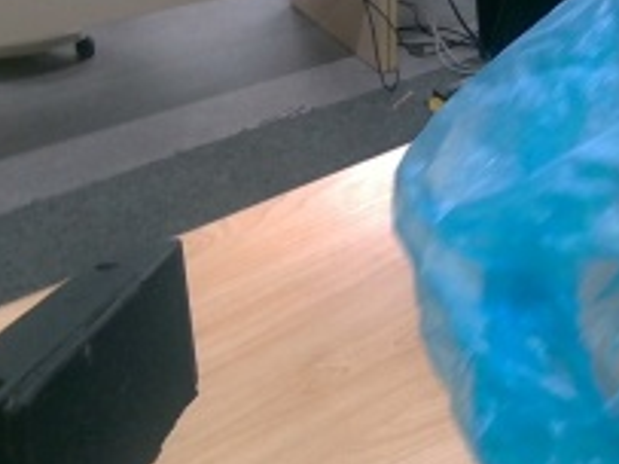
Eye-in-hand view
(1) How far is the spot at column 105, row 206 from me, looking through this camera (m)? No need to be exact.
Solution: About 1.51 m.
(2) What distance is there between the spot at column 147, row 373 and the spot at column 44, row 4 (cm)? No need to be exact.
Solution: About 147 cm.
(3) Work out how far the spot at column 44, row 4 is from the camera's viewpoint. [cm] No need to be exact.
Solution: About 140 cm.
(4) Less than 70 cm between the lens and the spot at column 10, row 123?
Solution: No.
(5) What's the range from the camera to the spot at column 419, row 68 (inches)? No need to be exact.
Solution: About 74 in.
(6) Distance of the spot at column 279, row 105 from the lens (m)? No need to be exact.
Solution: About 1.77 m.
